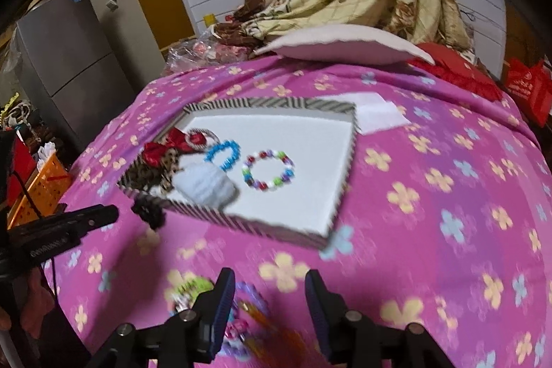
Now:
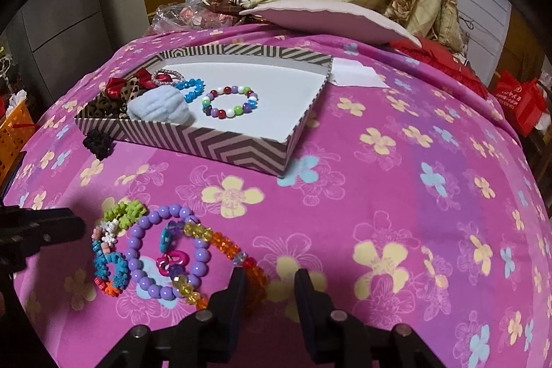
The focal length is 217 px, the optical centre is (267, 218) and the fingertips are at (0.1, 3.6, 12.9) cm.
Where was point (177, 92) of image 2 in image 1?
[220, 171]
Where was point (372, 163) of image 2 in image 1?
[398, 225]
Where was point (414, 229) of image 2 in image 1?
[431, 281]
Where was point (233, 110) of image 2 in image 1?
[273, 182]
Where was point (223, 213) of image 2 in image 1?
[279, 287]
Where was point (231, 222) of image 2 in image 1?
[286, 296]
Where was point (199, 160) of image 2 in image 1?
[251, 238]
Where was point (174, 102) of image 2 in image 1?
[220, 182]
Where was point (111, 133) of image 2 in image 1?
[161, 205]
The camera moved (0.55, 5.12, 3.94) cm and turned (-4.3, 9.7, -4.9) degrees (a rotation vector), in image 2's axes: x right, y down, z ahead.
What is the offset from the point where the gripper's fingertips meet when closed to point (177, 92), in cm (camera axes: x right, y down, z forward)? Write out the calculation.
In image 1: (220, 171)
Lens distortion: too large to triangulate
Estimated depth ~ 17.6 cm
Right of the camera ~ -9.0 cm
Down from the camera ~ -12.6 cm
From the fingertips = (right, down, depth) - fingertips = (-9.0, -12.6, 17.6) - (0.1, 3.6, 12.9) = (-9.1, -16.2, 4.7) cm
Between the fingers? no
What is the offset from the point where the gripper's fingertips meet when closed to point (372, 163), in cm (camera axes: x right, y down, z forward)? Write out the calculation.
In image 1: (398, 225)
Lens distortion: too large to triangulate
Estimated depth ~ 17.6 cm
Right of the camera ~ 9.5 cm
Down from the camera ~ -5.0 cm
From the fingertips = (right, down, depth) - fingertips = (9.5, -5.0, 17.6) - (0.1, 3.6, 12.9) = (9.4, -8.6, 4.7) cm
Between the fingers? no
